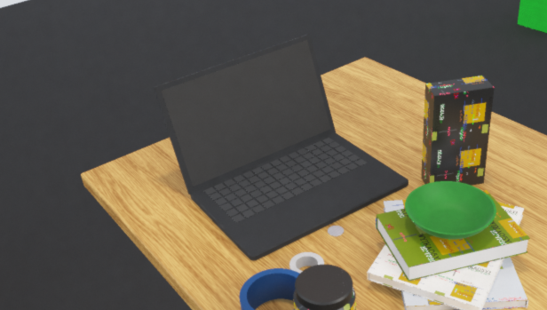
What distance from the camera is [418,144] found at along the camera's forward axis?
120.9 centimetres

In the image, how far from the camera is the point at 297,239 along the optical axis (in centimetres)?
100.8

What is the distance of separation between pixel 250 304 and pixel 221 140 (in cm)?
34.6

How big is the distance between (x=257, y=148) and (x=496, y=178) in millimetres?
407

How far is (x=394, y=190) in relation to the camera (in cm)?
108.7

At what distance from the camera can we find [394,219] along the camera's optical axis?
0.95 metres

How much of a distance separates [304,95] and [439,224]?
1.278ft

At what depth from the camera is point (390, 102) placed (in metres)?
1.35

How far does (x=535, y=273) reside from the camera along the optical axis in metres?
0.91

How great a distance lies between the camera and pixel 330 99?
1.38 m

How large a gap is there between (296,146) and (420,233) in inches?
13.97

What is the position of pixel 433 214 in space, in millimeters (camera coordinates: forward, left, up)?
(945, -228, -85)

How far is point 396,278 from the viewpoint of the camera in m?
0.89

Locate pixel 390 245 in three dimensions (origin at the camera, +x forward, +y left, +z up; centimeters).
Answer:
(93.2, -16.4, -12.7)

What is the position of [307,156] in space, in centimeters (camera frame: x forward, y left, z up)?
(118.3, -6.1, -0.3)

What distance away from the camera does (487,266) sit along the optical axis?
88.9 cm
